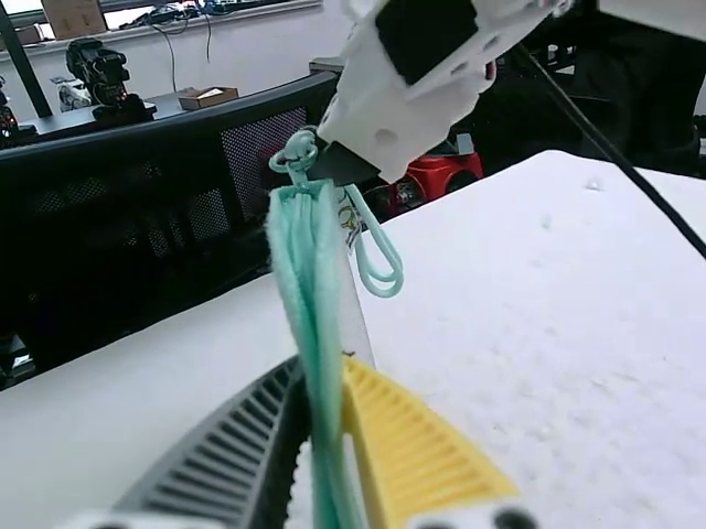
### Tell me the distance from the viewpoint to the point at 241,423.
10.7 centimeters

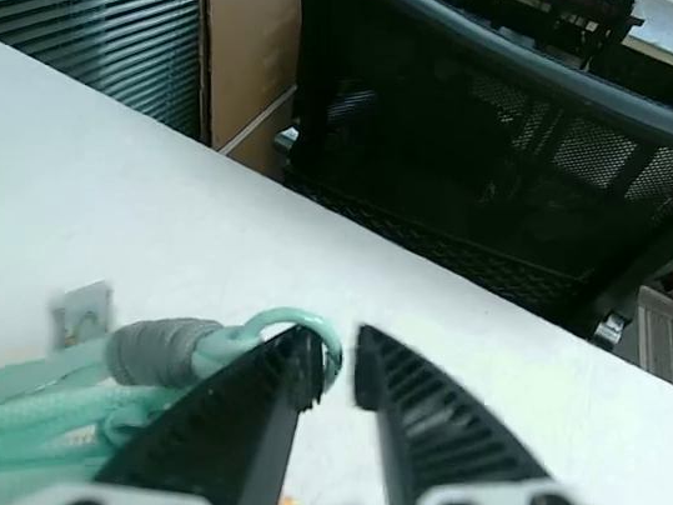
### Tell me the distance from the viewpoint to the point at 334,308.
44.4 centimeters

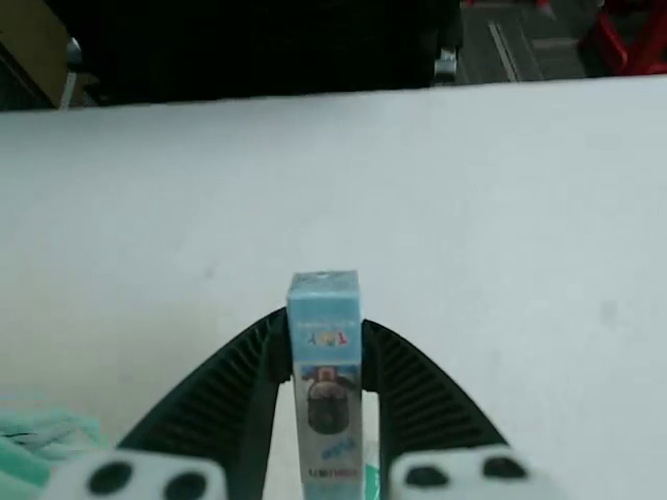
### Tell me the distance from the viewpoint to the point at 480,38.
166.5 centimeters

